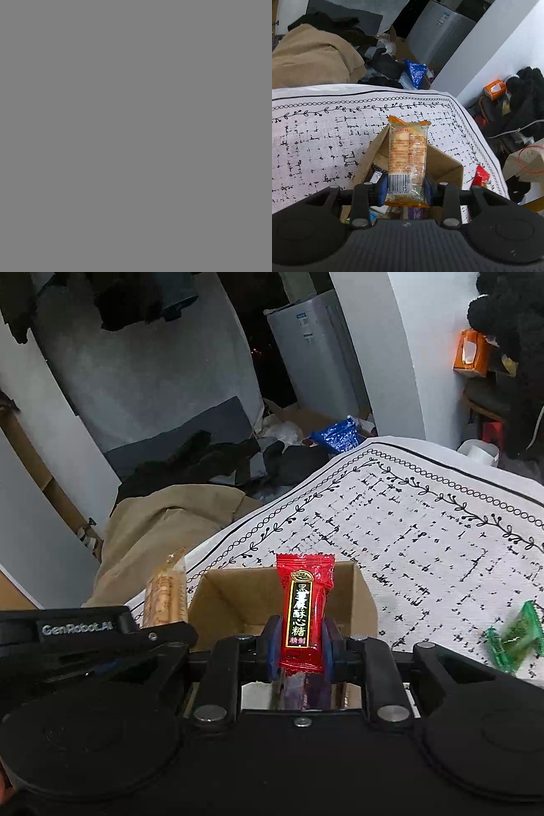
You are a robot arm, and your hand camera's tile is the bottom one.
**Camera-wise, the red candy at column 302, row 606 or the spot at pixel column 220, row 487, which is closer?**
Of the two, the red candy at column 302, row 606 and the spot at pixel column 220, row 487, the one nearest the camera is the red candy at column 302, row 606.

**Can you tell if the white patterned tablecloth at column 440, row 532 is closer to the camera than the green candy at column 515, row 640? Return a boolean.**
False

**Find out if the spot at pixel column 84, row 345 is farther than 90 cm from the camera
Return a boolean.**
True

